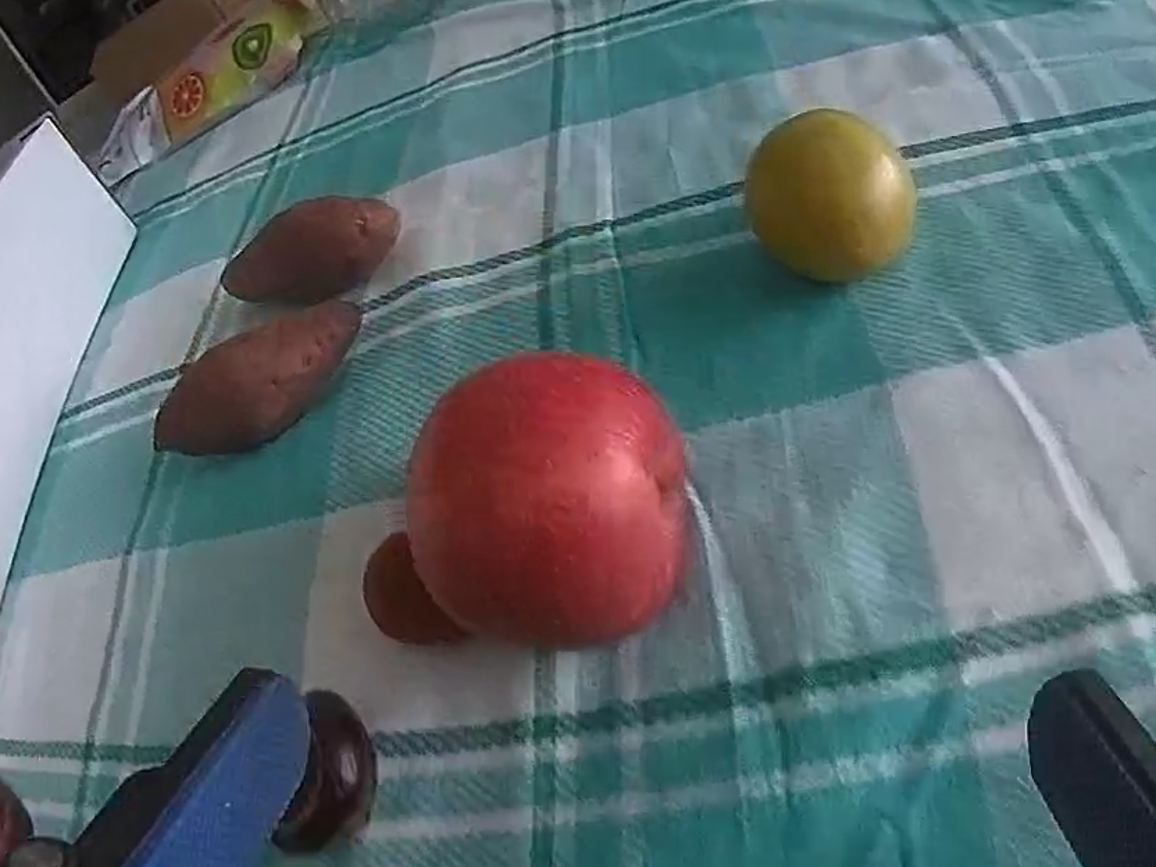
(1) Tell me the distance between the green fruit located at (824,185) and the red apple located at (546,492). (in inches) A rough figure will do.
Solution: They're about 5 inches apart.
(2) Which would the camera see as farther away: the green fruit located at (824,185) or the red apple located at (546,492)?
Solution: It would be the green fruit.
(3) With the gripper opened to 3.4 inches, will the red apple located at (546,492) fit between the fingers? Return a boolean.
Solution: True
